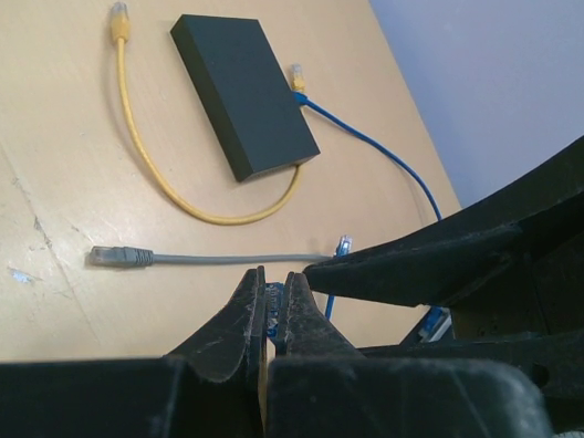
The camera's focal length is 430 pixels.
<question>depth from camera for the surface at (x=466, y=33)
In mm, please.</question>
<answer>662 mm</answer>
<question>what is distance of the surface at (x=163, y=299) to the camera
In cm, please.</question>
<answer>32.8 cm</answer>
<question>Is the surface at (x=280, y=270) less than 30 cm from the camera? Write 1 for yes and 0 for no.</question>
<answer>0</answer>
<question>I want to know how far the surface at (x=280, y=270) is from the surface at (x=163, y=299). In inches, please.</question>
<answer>4.9 in</answer>
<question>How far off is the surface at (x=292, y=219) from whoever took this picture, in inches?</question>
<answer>17.5 in</answer>
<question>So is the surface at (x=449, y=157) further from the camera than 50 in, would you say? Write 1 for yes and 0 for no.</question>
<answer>0</answer>
